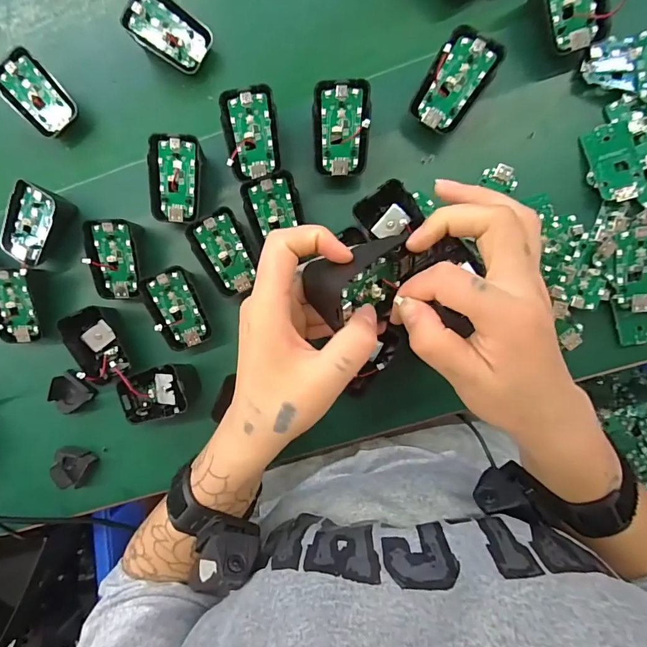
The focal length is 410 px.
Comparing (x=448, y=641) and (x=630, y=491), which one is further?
(x=630, y=491)

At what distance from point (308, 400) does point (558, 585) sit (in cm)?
15.9

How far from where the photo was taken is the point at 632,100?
34.6 centimetres

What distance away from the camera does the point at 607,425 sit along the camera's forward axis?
2.409 ft

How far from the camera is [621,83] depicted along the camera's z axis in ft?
1.133

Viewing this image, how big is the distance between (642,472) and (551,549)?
628 mm

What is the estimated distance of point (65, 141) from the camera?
0.373 metres

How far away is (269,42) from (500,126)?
0.732 ft

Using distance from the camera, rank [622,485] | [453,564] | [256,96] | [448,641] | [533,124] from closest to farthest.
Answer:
[448,641] → [453,564] → [622,485] → [256,96] → [533,124]

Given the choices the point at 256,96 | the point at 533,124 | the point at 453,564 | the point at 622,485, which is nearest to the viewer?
the point at 453,564

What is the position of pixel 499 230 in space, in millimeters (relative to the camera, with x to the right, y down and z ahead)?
(87, -47, 218)

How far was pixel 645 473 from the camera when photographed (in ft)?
2.381

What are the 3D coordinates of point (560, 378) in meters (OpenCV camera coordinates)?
(0.131, 0.031, 0.245)

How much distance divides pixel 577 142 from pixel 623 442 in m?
0.579

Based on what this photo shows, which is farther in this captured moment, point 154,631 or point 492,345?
point 154,631

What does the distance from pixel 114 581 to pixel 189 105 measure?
41.4 cm

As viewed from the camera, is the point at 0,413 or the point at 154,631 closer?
the point at 154,631

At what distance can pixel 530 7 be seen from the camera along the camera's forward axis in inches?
14.07

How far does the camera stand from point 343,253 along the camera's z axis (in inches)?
8.89

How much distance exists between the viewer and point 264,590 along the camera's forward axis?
236mm

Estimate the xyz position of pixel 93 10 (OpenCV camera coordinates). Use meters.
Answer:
(-0.221, -0.298, 0.374)

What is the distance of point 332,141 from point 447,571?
1.018 ft

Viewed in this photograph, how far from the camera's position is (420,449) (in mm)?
392
